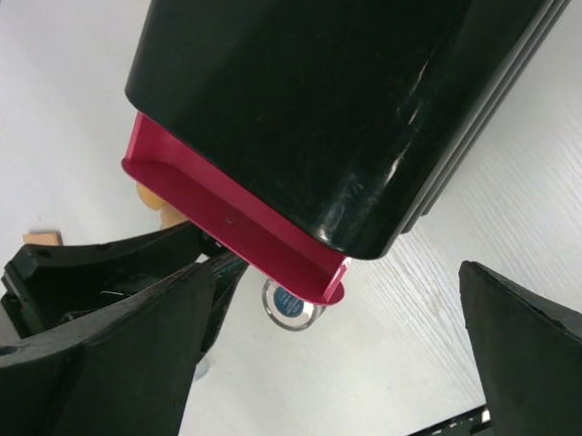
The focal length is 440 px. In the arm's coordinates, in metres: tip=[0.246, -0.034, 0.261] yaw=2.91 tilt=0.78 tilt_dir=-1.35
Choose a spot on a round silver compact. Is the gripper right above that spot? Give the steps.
Round silver compact: pixel (293, 312)
Going straight down, the gripper lands at: (400, 222)
Offset right in the image ≈ -0.146 m
Offset up in the image ≈ -0.134 m
Image right, in the arm's axes = (cos(yaw), sin(yaw)) = (cos(2.91), sin(2.91)) = (-0.973, 0.230)
Image up, in the arm's axes = (-sin(yaw), cos(yaw)) = (-0.230, -0.973)
Move = offset right × image right + offset up × image up = -0.146 × (-0.973, 0.230) + (-0.134) × (-0.230, -0.973) = (0.173, 0.097) m
Goal = tip + move = (0.246, -0.034) + (0.173, 0.097) = (0.419, 0.063) m
Distance to move = √(0.173² + 0.097²) = 0.198 m
Lined up (within 0.02 m)? 0.198 ≥ 0.02, so no
